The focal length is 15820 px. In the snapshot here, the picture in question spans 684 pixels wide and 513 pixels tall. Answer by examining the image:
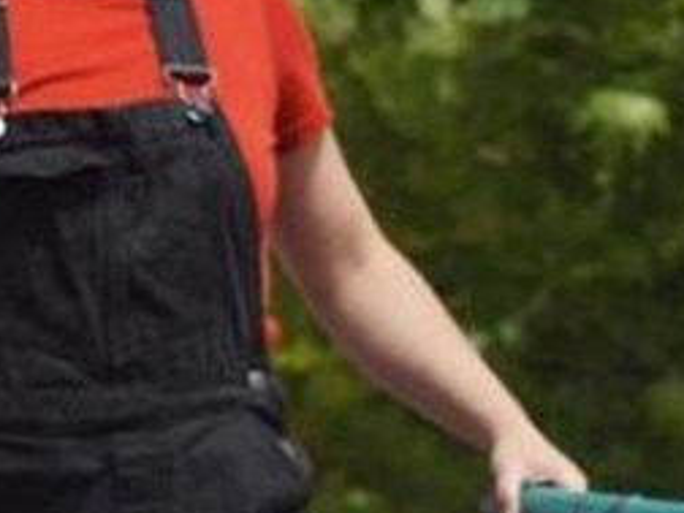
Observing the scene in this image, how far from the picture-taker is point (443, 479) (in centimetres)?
2734

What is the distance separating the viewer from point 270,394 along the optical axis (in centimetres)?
1288

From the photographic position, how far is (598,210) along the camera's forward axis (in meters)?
27.0

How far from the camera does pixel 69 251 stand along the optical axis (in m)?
12.5

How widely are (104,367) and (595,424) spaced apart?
14714mm

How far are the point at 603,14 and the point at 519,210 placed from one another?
0.68m

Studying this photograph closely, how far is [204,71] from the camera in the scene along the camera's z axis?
12697 mm

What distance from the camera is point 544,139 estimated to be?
27190mm

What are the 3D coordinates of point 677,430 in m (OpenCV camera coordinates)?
(0.57, 0.29, 26.78)

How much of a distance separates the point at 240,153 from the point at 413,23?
554 inches

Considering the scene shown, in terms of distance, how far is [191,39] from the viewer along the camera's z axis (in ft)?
41.7

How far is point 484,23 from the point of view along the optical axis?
26.4 metres

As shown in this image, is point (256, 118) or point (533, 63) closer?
point (256, 118)

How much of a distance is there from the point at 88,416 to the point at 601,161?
47.9 ft

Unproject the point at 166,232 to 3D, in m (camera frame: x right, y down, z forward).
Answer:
(-0.14, -0.02, 12.60)

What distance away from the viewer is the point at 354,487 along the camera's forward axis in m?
27.7

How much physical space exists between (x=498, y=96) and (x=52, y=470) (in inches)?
554

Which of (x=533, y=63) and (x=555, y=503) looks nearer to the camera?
(x=555, y=503)

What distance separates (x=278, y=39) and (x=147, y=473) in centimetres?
53

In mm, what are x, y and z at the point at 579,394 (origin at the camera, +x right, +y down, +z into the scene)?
(410, 239, 27345)
